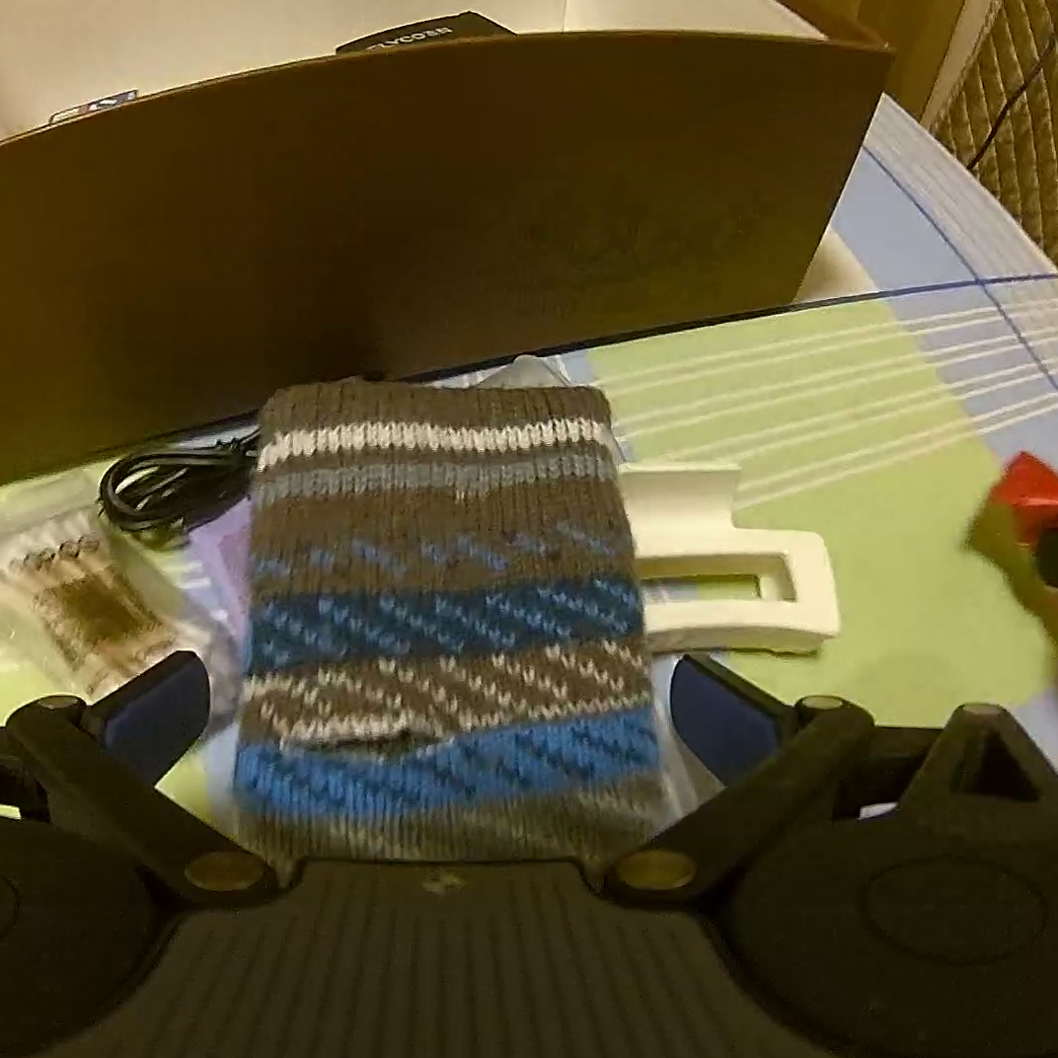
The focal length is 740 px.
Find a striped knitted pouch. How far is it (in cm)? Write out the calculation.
Position in the image: (446, 626)
Opposite edges: (248, 620), (644, 618)
Size in the image = sqrt((644 - 248)**2 + (620 - 618)**2) = 396 px
True size ~ 8.5 cm
Depth = focal length * true size / size in the image = 740 * 8.5 / 396 = 15.9 cm
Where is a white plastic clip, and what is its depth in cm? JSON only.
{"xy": [737, 564], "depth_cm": 18.4}
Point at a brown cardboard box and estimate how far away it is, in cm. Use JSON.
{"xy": [313, 251], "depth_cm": 18.4}
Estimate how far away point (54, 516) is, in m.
0.192
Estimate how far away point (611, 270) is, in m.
0.222
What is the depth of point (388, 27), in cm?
35.1
